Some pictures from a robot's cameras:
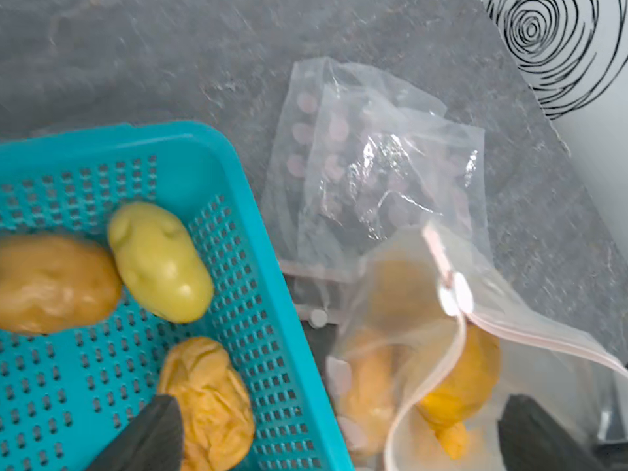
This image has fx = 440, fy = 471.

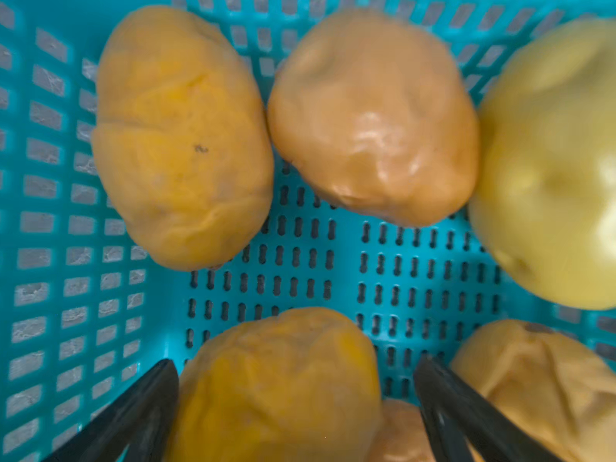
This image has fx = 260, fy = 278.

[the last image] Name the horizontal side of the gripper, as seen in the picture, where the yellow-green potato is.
right
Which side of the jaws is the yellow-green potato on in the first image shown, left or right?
left
